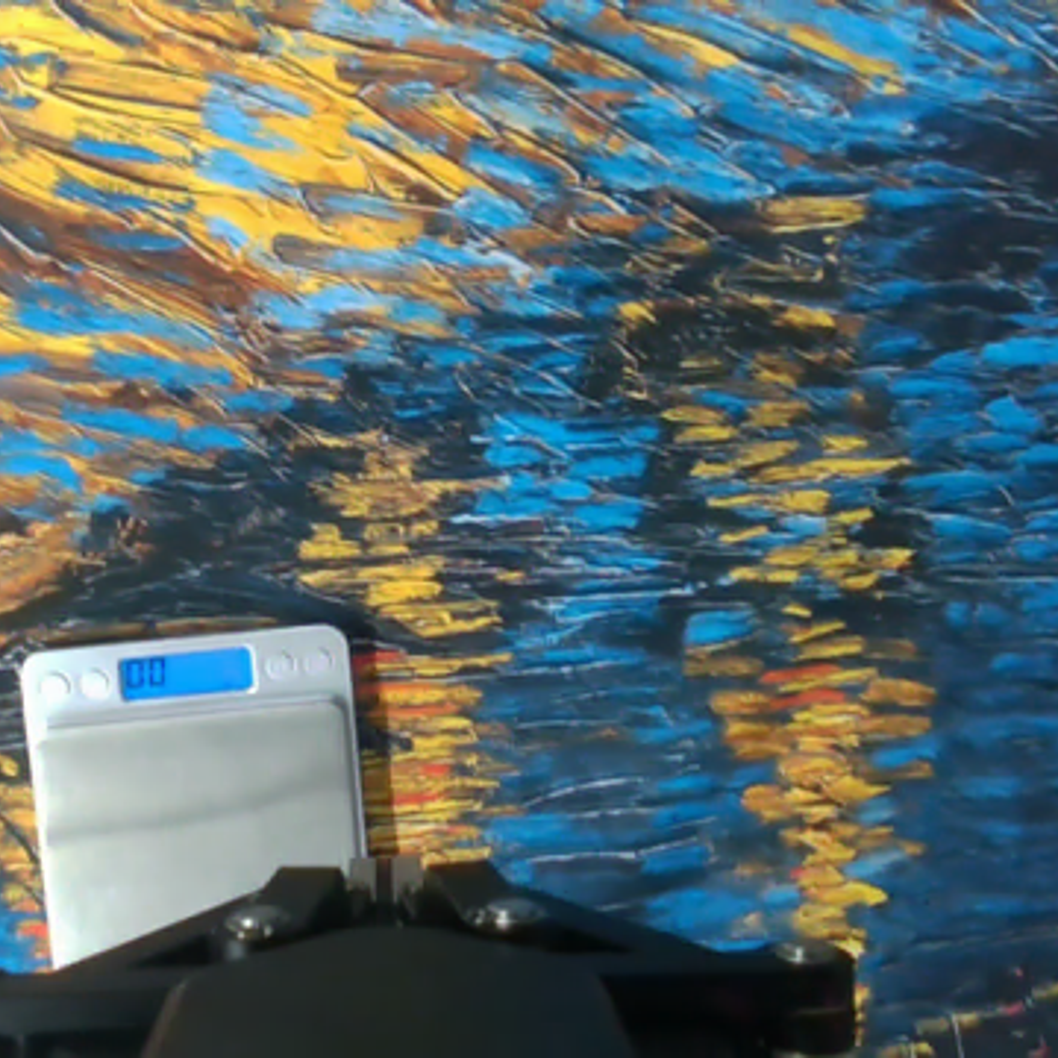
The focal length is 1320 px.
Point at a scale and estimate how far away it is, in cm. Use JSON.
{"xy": [195, 753], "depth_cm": 42.8}
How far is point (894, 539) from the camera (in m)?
0.44
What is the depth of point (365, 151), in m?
0.42
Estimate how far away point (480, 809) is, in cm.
44.5
